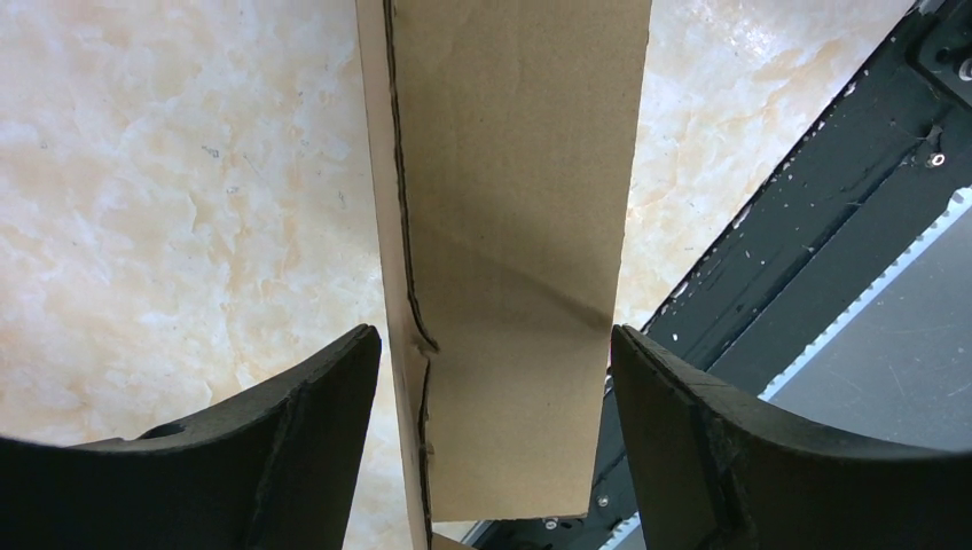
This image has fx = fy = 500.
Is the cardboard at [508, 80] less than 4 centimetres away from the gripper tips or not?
No
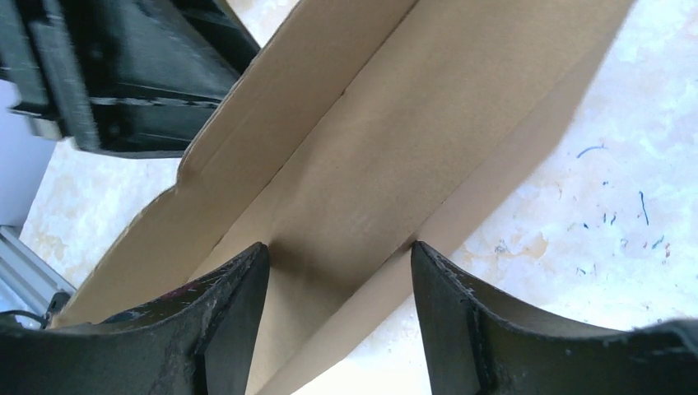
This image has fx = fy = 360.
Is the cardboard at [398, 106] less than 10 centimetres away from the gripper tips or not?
Yes
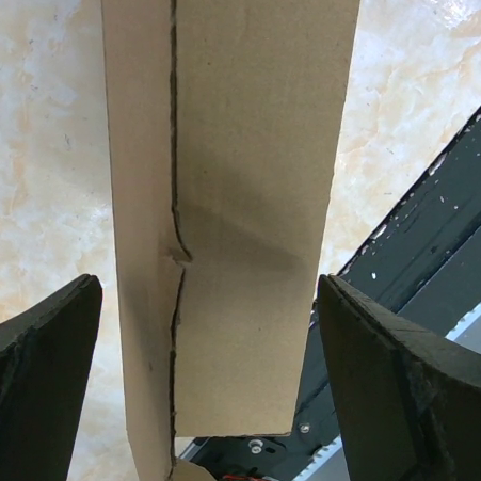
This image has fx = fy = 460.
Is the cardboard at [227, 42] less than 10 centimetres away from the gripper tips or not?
Yes
